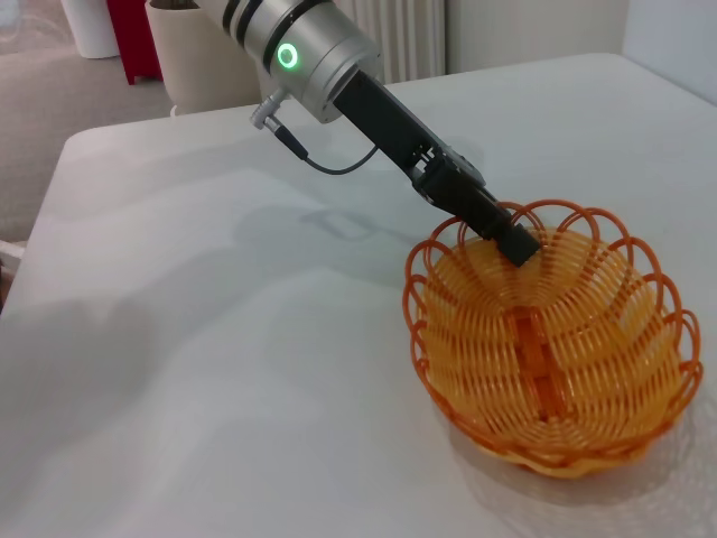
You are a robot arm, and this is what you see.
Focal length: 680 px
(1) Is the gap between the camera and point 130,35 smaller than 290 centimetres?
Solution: Yes
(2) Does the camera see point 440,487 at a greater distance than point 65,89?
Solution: No
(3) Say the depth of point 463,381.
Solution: 32.5 centimetres
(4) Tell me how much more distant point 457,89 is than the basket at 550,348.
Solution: 34.2 centimetres
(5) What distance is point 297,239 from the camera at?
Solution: 46.2 centimetres
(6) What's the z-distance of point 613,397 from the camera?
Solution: 30.6 centimetres
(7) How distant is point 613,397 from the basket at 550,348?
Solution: 4.0 centimetres
